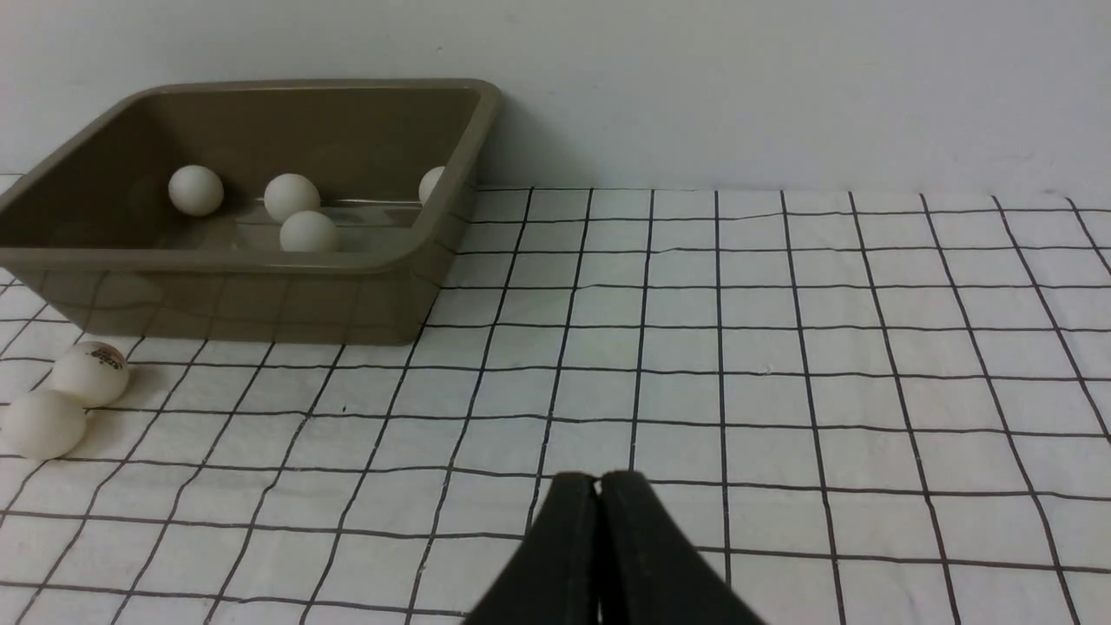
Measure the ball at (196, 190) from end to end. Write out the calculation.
Real size ≈ 4.0 cm
Edges: (196, 165), (196, 216)
Size in pixels = 216 − 165 = 51 px
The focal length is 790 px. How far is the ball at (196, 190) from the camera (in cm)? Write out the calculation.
Distance from the camera = focal length × real size / size in pixels = 790 × 4.0 / 51 = 62.0 cm
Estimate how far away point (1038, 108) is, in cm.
52.4
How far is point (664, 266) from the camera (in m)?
0.54
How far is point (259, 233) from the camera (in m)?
0.61
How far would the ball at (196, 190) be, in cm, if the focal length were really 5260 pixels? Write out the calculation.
Distance from the camera = focal length × real size / size in pixels = 5260 × 4.0 / 51 = 412.5 cm
